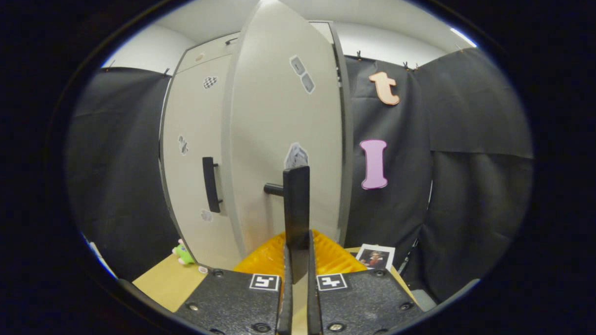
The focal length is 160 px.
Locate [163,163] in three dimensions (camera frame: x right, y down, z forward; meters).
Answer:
(-0.409, -0.019, 0.349)

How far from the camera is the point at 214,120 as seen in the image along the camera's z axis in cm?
32.6

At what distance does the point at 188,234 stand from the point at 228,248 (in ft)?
0.546

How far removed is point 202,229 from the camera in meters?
0.379

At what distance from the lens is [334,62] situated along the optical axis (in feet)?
0.913

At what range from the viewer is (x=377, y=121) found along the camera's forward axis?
798 mm

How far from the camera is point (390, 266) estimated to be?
42.1cm

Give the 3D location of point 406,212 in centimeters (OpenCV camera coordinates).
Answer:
(72.6, 33.6, 82.4)

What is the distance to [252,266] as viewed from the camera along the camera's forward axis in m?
0.079

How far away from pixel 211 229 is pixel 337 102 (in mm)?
493

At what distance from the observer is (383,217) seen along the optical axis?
0.852m

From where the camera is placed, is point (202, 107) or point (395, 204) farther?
point (395, 204)

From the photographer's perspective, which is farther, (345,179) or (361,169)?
(361,169)

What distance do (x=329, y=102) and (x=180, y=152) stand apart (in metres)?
0.396

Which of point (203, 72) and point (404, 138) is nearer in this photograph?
point (203, 72)

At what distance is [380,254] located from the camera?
0.524 metres

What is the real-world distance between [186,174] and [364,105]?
927 millimetres

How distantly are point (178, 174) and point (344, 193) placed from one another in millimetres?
443

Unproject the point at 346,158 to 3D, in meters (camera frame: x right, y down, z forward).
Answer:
(0.099, -0.021, 0.307)

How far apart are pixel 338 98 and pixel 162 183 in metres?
0.557

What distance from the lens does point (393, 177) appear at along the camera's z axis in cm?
81.9
